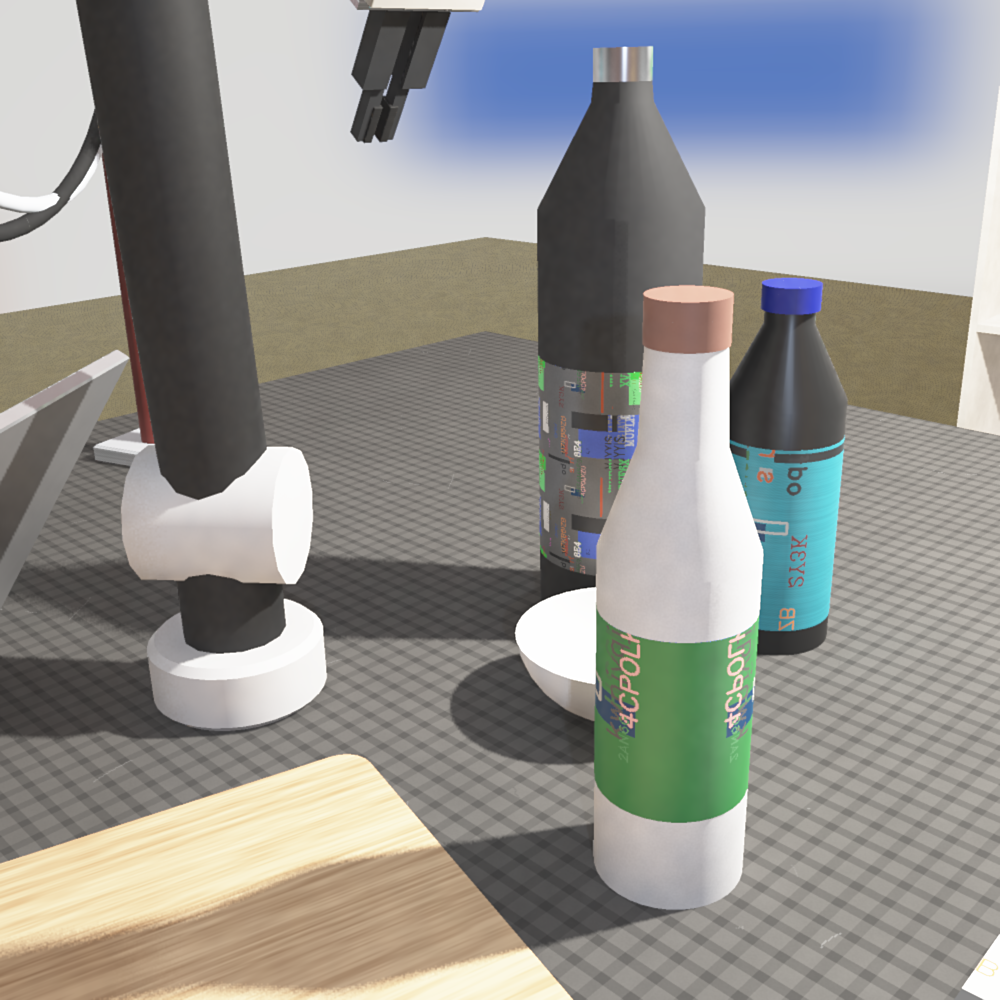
What's the depth of the bottle at (x=790, y=463) in this frame?
A: 0.335 m
B: 1.016 m
C: 0.584 m
=> C
What's the depth of pixel (x=580, y=450) in this frame?
A: 0.608 m
B: 0.345 m
C: 0.196 m
D: 1.073 m
=> A
What's the depth of pixel (x=143, y=462) in this frame?
A: 0.548 m
B: 2.056 m
C: 1.323 m
D: 0.851 m
=> A
